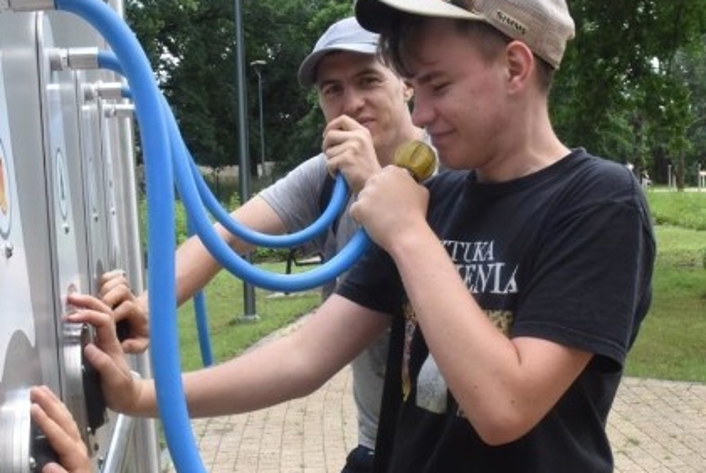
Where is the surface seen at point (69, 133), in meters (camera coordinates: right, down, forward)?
(-0.41, -0.15, 1.56)

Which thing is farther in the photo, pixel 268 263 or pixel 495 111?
pixel 268 263

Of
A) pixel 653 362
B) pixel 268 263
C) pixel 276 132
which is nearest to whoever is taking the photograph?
pixel 653 362

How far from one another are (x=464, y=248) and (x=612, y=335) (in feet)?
0.97

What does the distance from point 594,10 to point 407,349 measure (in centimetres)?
1162

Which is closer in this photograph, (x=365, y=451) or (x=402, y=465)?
(x=402, y=465)

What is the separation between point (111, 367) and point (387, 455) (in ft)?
1.65

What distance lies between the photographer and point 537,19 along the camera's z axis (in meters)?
1.52

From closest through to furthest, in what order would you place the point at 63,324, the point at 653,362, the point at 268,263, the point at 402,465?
the point at 63,324
the point at 402,465
the point at 653,362
the point at 268,263

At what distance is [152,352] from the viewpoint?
1.04 metres

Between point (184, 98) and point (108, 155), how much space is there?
34.8m

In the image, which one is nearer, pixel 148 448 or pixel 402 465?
pixel 402 465

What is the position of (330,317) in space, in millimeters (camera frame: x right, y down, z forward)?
(-38, 136, 1765)

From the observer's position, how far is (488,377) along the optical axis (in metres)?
1.30

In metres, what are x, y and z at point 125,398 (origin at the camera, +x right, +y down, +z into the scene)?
(-0.31, 0.22, 1.44)

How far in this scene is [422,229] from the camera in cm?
140

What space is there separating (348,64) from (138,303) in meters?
0.95

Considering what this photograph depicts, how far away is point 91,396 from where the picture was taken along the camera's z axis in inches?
55.2

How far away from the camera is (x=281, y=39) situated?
39.3m

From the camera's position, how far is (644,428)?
7.04 meters

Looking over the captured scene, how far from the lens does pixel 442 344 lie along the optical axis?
1.32 metres

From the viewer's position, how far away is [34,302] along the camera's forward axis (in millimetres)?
1093

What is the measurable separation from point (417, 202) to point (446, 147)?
0.14 metres
